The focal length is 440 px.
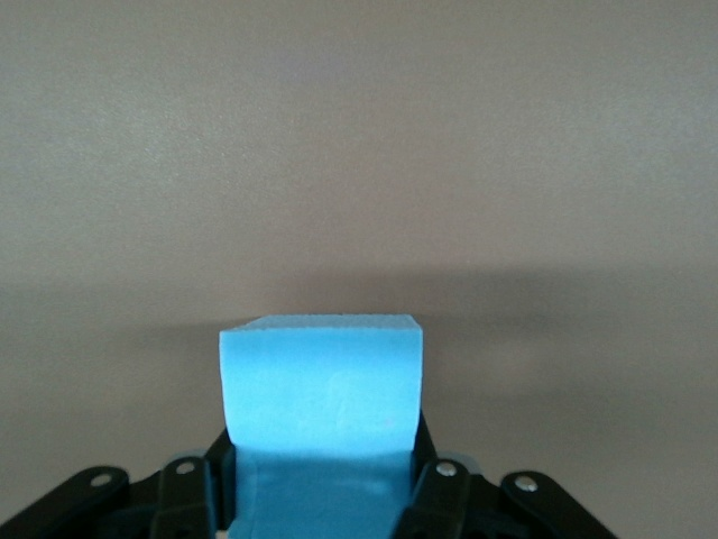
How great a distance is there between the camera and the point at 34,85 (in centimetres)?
17.1

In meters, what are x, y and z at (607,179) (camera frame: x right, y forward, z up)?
(0.105, 0.185, 0.039)

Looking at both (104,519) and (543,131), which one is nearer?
(104,519)

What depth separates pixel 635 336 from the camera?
19.3cm

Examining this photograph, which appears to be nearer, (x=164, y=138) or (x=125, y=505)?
(x=125, y=505)

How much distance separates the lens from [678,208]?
0.615 ft

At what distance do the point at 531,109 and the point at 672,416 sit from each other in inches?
6.04

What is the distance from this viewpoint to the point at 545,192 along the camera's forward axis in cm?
18.4

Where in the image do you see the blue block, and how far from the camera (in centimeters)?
(323, 393), 12.6 centimeters

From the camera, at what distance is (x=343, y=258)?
0.18 meters

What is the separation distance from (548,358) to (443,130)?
0.11m

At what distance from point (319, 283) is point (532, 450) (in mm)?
123

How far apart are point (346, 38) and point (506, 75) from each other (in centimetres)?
6.7

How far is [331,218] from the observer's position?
181 millimetres

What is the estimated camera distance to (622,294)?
19.1 centimetres

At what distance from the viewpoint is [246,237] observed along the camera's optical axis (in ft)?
0.59

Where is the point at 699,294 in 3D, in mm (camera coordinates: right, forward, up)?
(151, 192, -11)

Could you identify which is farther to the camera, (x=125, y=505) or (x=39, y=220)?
(x=39, y=220)
